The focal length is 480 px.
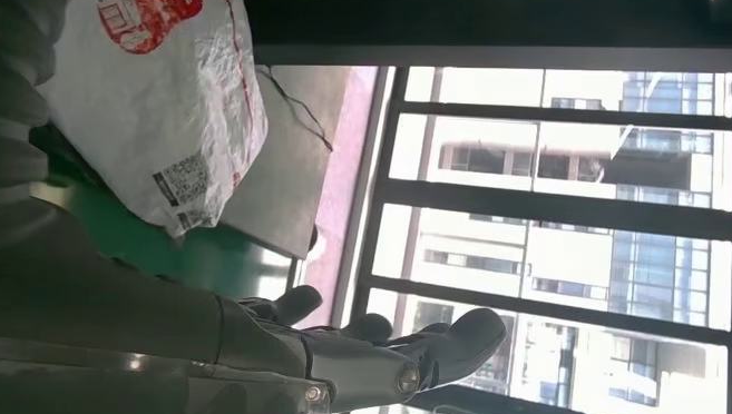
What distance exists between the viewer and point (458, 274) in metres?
2.72

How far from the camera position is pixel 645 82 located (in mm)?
2621

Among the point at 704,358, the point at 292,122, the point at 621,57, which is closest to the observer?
the point at 621,57

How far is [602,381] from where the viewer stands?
2325 mm

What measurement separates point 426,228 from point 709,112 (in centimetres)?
162.7

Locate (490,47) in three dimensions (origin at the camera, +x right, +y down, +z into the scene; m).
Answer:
(0.098, -0.126, 0.375)

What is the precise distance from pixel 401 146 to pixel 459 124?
38.5 centimetres

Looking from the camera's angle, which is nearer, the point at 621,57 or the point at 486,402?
the point at 621,57

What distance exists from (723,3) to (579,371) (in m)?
2.41

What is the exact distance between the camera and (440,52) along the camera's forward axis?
1.290ft

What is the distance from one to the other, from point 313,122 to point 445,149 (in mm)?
2295

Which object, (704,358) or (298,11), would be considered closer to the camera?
(298,11)

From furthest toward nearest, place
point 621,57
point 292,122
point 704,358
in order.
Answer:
point 704,358 > point 292,122 > point 621,57

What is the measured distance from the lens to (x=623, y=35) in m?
0.35

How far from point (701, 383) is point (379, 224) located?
5.947 feet

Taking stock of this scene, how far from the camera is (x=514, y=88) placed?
9.483 ft

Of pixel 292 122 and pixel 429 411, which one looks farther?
pixel 429 411

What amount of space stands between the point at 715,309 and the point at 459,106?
68.02 inches

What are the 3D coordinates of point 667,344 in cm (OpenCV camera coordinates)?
(145.8, 66.4, 227.3)

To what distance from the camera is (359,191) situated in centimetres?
283.3

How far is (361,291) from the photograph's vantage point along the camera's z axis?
288.2 cm

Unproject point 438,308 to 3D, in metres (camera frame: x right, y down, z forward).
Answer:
(0.410, 0.575, 2.707)

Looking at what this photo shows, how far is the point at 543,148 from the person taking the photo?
273.9 cm
